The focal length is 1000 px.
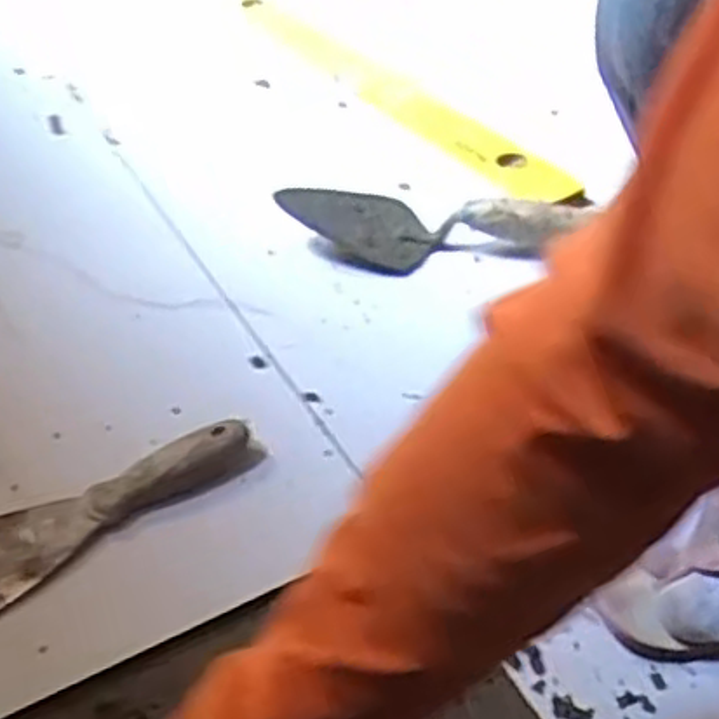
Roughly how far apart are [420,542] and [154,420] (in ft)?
1.27

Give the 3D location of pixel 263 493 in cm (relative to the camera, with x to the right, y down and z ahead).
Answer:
(-6.1, 8.5, 63.5)

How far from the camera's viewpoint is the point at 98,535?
2.003 ft

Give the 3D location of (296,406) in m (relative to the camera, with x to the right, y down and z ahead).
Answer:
(-0.043, 0.033, 0.692)

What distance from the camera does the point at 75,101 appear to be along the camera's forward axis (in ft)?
3.52

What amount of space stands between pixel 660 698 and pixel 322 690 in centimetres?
23.4

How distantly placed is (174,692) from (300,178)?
2.182 ft

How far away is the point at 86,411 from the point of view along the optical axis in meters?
0.69

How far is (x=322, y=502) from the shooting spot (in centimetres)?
62.9

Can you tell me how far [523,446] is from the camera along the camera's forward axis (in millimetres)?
324

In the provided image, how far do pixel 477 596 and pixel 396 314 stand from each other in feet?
1.47

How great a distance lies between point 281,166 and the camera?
3.529 feet

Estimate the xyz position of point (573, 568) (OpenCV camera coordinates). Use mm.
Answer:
(76, 74, 351)

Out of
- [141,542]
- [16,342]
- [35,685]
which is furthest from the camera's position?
[16,342]

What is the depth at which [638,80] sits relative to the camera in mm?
355

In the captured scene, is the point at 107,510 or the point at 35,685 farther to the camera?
the point at 107,510

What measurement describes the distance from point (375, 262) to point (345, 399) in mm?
160

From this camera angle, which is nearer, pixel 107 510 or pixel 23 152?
pixel 107 510

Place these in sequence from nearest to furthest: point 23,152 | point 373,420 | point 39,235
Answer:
point 373,420, point 39,235, point 23,152

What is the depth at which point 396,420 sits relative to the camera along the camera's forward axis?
2.243 ft

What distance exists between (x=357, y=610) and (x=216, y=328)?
43.3 centimetres

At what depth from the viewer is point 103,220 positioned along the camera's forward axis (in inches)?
35.72

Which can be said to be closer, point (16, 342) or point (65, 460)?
point (65, 460)
